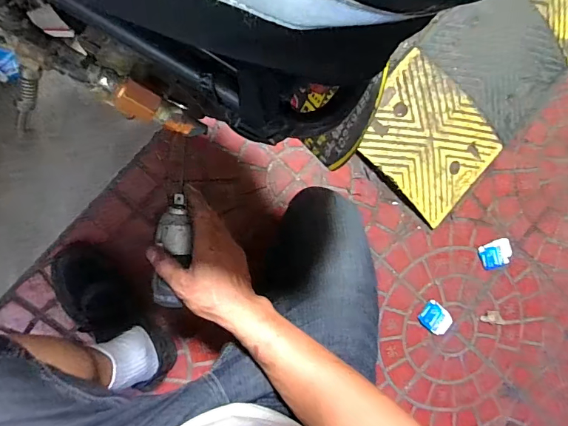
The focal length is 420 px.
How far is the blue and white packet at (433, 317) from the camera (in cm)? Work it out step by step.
Edge pixels: (423, 308), (448, 329)
Physical span ≈ 7.3 cm
Apparent span = √((448 − 423)² + (329 − 308)²) = 33 px
Depth = focal length × physical span ÷ apparent span = 420 × 7.3 ÷ 33 = 92.9 cm
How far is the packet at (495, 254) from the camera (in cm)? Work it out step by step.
Edge pixels: (480, 260), (511, 247)
Physical span ≈ 7.7 cm
Apparent span = √((511 − 480)² + (260 − 247)²) = 34 px
Depth = focal length × physical span ÷ apparent span = 420 × 7.7 ÷ 34 = 95.1 cm
